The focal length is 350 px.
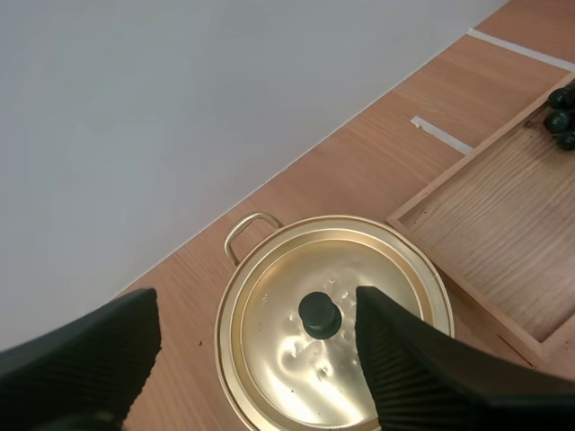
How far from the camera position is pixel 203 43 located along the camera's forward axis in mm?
281

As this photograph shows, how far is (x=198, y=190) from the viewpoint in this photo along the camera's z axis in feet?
1.232

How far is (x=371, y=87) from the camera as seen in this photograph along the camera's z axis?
1.419 feet

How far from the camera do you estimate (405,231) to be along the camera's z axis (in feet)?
1.062

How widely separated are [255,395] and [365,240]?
0.452 feet

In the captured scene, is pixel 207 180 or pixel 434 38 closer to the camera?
pixel 207 180

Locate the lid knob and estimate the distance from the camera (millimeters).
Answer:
(320, 312), 225 millimeters

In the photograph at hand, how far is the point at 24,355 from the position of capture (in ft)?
0.216

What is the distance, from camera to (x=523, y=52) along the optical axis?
427mm

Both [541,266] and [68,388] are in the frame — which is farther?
[541,266]

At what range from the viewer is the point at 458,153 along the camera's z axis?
1.239 feet

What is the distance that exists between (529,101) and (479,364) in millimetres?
425

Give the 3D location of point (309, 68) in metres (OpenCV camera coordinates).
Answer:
(0.016, -0.150, 0.359)

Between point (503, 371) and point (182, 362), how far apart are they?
33.4 centimetres

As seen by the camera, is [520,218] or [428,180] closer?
[520,218]

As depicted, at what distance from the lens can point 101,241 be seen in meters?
0.344

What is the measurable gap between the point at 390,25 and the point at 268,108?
0.555 feet

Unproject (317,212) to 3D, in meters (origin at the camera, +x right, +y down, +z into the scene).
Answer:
(0.026, -0.002, 0.388)
